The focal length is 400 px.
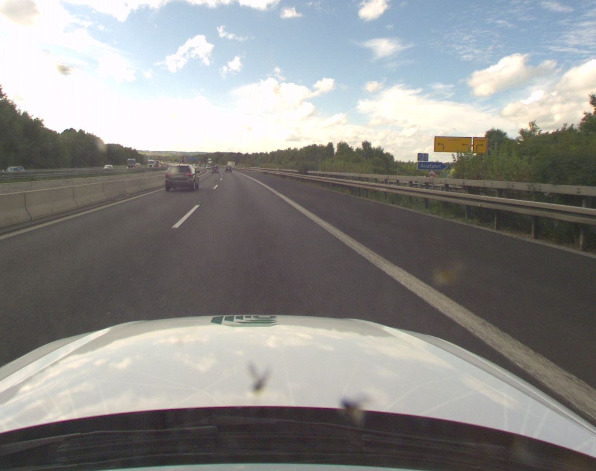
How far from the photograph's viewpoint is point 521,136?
7923 centimetres

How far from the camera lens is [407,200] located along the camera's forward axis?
683 inches

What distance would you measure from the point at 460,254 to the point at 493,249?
0.83 meters

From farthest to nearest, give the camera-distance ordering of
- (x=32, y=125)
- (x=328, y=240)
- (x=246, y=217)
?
(x=32, y=125) > (x=246, y=217) > (x=328, y=240)

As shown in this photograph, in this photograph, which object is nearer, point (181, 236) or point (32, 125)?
point (181, 236)

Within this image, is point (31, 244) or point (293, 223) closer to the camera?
point (31, 244)

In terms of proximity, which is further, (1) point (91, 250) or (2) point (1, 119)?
(2) point (1, 119)

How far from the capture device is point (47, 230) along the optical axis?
30.4 feet

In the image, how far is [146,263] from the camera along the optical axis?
6277 millimetres

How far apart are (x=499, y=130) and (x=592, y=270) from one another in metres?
84.8

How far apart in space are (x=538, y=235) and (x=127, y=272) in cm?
929

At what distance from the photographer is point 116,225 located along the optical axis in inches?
397

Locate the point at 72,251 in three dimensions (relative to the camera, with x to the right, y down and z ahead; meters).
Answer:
(-4.15, 0.32, 6.95)

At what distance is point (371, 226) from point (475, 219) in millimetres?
3474

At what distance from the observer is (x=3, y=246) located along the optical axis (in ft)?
23.8

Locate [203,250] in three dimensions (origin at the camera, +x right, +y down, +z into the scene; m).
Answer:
(-1.76, 0.27, 7.25)

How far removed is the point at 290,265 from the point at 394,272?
4.94 ft

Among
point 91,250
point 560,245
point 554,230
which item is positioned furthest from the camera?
point 554,230

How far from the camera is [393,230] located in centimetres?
986

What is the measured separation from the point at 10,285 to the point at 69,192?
1023 cm

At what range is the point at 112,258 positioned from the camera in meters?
6.57

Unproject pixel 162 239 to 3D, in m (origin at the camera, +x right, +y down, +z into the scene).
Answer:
(-2.95, 0.09, 8.39)

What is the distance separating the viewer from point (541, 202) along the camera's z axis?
31.8ft
